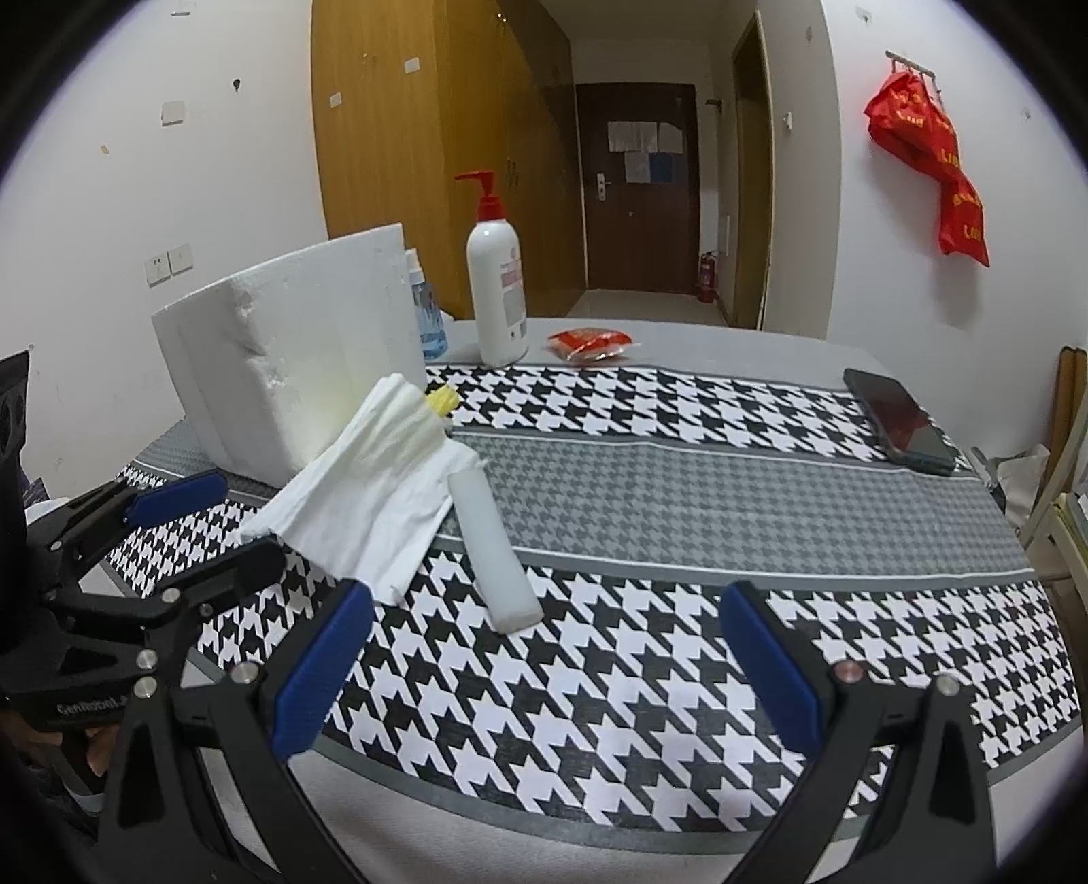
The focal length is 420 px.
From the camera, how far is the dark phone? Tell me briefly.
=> Looks like 301 millimetres.
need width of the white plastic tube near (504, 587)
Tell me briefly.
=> About 22 millimetres, judging by the image.
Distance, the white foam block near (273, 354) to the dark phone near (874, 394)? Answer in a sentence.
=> That's roughly 487 millimetres.
